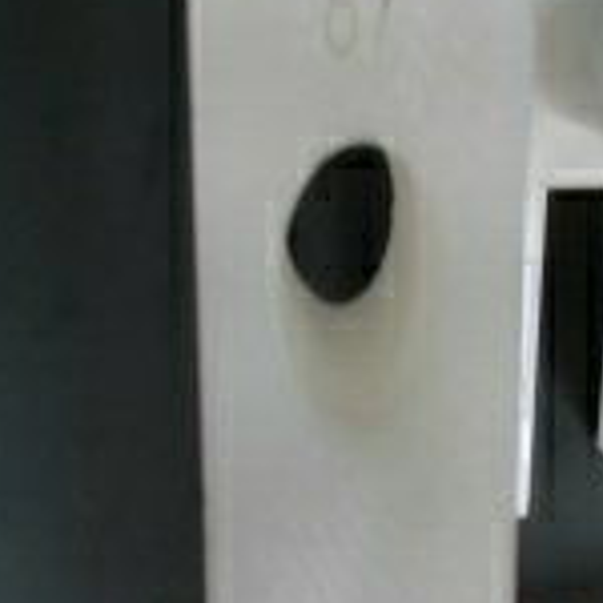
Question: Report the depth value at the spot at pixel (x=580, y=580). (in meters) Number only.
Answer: 0.217

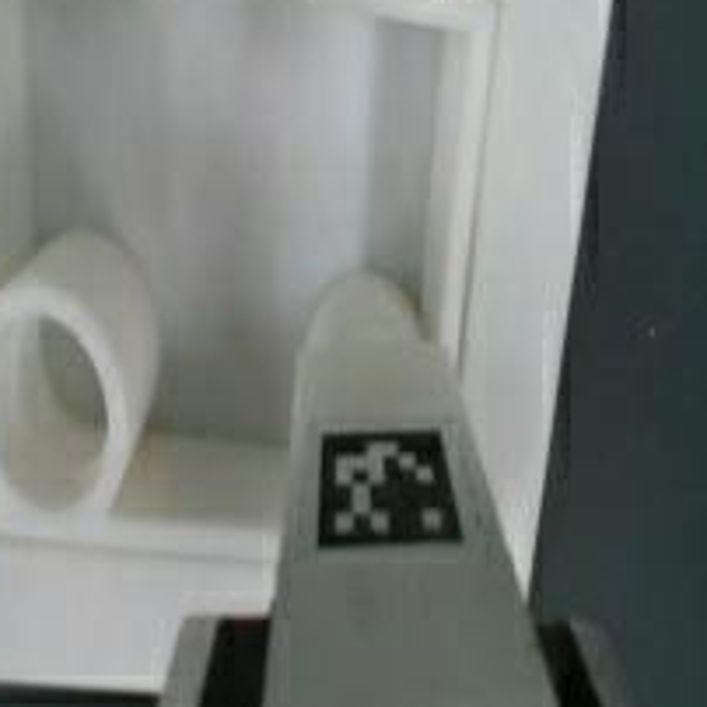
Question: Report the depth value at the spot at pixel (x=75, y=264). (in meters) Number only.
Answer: 0.120

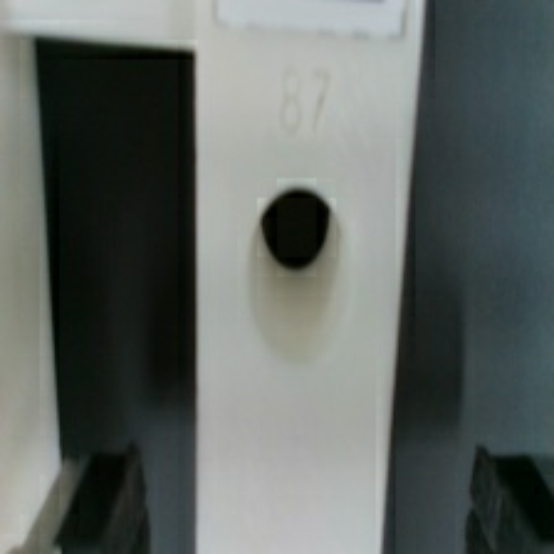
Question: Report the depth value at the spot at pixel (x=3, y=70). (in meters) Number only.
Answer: 0.070

